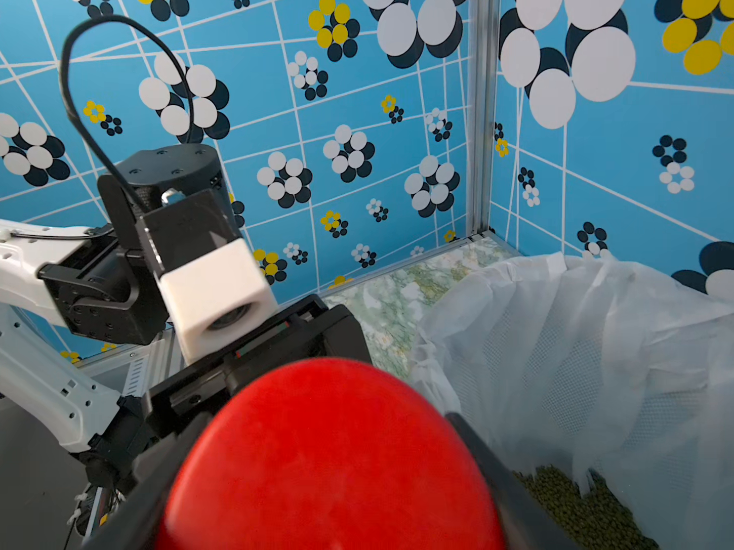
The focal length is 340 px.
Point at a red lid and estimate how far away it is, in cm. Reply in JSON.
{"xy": [327, 462], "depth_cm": 6.7}
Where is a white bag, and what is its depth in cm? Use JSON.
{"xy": [594, 365], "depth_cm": 32.5}
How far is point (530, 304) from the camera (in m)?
0.322
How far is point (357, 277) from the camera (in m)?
0.841
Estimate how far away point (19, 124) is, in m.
0.526
